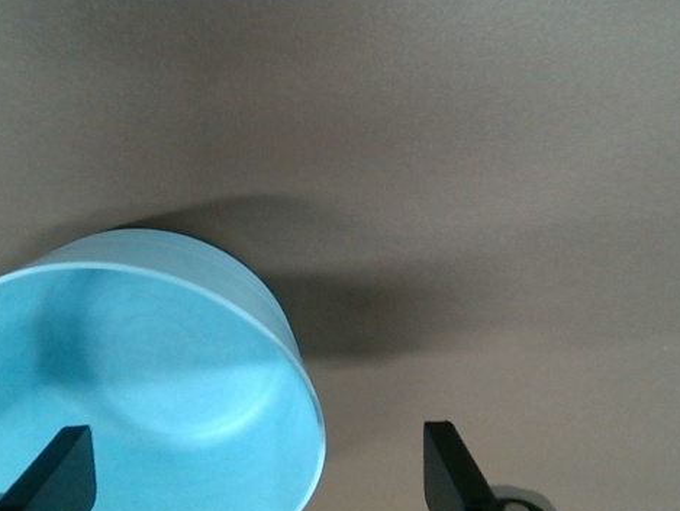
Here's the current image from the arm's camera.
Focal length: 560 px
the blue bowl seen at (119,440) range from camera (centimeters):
21
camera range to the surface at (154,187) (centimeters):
17
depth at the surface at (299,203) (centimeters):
18
